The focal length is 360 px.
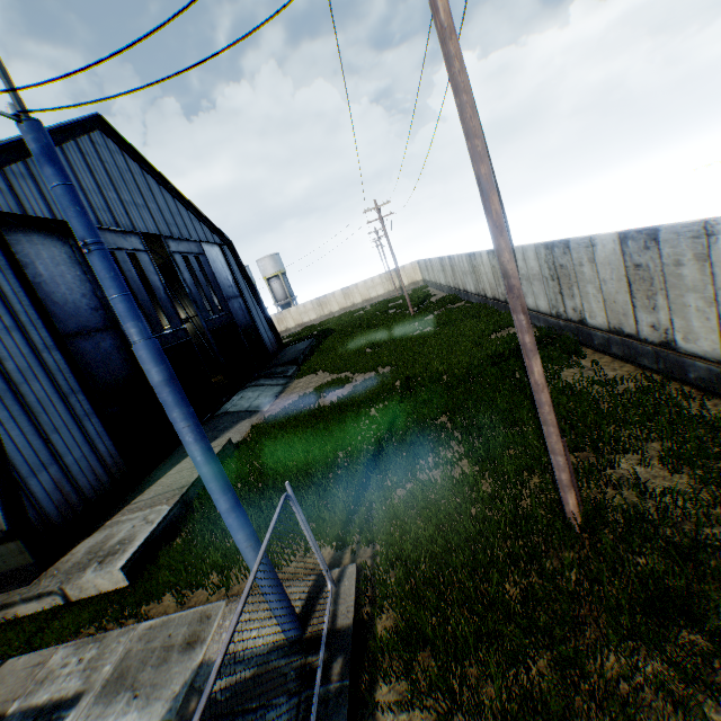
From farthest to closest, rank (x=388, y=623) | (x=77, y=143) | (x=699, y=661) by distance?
(x=77, y=143) > (x=388, y=623) > (x=699, y=661)

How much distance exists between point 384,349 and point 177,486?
1285 centimetres

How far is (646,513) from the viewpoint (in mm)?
5820

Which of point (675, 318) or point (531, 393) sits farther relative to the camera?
point (531, 393)

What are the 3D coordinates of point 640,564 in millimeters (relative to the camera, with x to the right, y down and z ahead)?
(3719, 2716, 4789)

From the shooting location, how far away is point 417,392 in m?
13.5

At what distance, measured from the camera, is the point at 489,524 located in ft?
20.7

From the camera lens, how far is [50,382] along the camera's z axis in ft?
39.7

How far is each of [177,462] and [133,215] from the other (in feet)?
46.1

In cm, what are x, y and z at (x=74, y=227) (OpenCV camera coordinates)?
(-335, -157, 423)

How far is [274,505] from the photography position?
9.21m

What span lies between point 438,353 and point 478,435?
839cm

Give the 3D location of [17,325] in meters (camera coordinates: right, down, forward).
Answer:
(-11.13, -1.15, 11.70)

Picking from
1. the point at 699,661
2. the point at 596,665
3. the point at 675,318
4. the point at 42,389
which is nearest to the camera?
the point at 699,661

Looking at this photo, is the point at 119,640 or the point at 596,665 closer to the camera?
the point at 596,665

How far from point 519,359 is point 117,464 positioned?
15.2 m

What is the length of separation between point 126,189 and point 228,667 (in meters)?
22.9

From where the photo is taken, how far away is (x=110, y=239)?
17.1 meters

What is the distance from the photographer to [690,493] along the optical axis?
5863 mm

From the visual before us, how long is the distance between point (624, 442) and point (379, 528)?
5.23 m

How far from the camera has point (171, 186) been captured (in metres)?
24.5

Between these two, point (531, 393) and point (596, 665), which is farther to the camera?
point (531, 393)

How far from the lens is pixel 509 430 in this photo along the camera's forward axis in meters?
8.85
